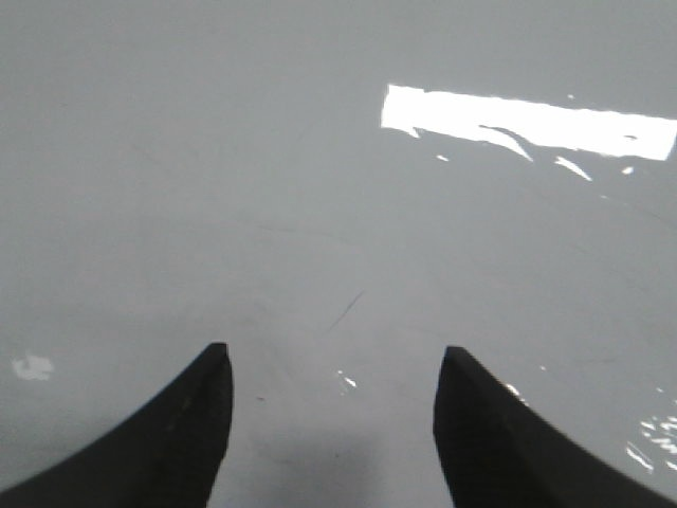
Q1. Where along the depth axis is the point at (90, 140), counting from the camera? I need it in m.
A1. 0.191m.

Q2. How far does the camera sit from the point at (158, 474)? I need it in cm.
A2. 6.8cm.

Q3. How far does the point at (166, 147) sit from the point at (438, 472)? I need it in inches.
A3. 5.9in.

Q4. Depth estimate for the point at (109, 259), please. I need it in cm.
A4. 18.2cm.

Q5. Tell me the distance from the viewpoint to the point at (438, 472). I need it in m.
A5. 0.177m.

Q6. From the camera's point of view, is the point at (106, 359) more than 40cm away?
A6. No.

